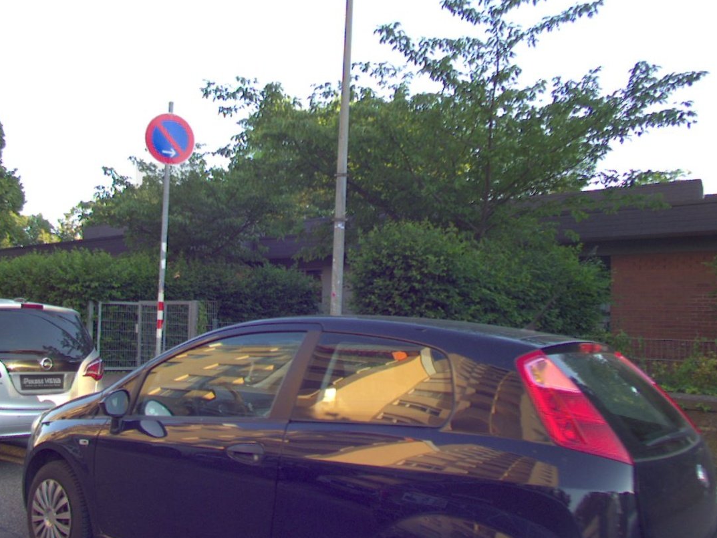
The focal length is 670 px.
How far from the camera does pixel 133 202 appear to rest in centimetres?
1527

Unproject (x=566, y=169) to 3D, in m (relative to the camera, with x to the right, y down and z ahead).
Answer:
(3.43, -1.62, 11.97)

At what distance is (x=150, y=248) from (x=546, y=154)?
11.0 metres

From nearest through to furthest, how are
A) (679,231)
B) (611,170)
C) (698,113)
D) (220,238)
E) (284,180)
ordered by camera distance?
(698,113)
(611,170)
(284,180)
(679,231)
(220,238)

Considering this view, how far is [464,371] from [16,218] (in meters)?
28.8

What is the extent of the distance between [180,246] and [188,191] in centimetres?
969

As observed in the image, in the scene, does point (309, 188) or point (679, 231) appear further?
point (679, 231)

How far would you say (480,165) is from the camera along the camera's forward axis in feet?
36.6

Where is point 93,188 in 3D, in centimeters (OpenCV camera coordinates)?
(-633, -190, 1526)

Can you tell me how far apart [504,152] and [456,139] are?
82cm

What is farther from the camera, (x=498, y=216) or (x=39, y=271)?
(x=39, y=271)

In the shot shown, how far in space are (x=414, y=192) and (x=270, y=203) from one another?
4992 mm

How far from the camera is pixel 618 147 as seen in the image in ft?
35.3

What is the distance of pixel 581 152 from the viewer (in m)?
11.0

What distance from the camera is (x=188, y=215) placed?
593 inches

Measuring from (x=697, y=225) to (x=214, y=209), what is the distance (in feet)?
34.5

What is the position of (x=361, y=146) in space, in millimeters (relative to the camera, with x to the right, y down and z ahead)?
(11, -1771, 10074)

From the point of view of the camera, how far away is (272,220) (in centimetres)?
1718

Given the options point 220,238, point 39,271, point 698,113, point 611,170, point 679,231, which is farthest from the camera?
point 220,238

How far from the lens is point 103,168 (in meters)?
16.7

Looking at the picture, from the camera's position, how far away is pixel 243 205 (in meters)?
16.2

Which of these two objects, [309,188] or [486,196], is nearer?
[486,196]

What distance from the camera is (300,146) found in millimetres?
11683
